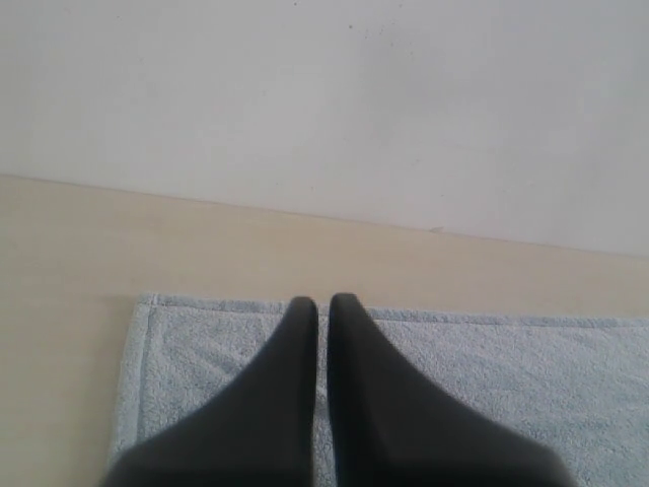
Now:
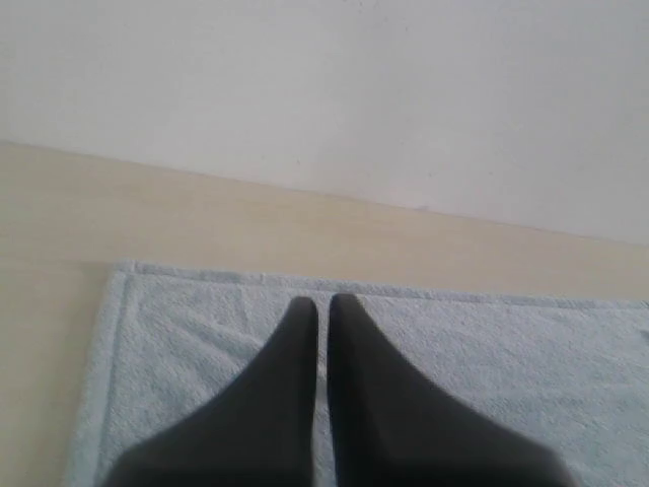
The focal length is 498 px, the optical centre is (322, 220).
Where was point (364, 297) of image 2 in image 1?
[382, 322]
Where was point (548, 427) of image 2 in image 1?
[573, 452]
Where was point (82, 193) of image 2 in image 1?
[105, 227]
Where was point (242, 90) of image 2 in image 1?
[257, 122]
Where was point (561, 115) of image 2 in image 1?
[573, 134]
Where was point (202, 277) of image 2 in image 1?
[223, 308]
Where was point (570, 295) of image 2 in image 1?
[591, 314]
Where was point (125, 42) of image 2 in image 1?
[144, 81]
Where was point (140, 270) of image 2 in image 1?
[162, 302]
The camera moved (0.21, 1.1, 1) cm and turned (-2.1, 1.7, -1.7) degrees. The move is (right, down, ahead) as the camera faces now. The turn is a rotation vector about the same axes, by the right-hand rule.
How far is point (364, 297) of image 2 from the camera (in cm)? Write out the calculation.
In image 1: (382, 322)
Lens distortion: small
With the camera's turn undone = (382, 322) rotated by (2.1, -1.7, 1.7) degrees = (364, 304)
Disparity in y = 304 - 297 = 7 px, too small to triangulate
Depth ≈ 57.0 cm
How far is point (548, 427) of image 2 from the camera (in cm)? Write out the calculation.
In image 1: (573, 452)
Lens distortion: small
With the camera's turn undone = (573, 452) rotated by (2.1, -1.7, 1.7) degrees = (544, 434)
Disparity in y = 434 - 427 = 7 px, too small to triangulate
Depth ≈ 47.4 cm
